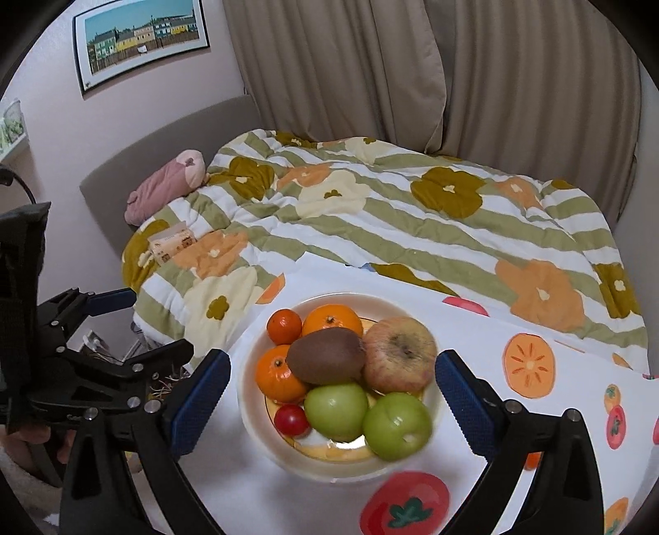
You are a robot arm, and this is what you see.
**Question:** Quick sanity check: the cream bowl more than 10 cm out from the camera? Return JSON.
**Answer:** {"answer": true}

**Question:** the depth at the reddish apple (cm)? Return JSON.
**Answer:** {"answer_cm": 19}

**Question:** Find the brown kiwi and give the pixel. Return JSON.
**Answer:** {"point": [328, 358]}

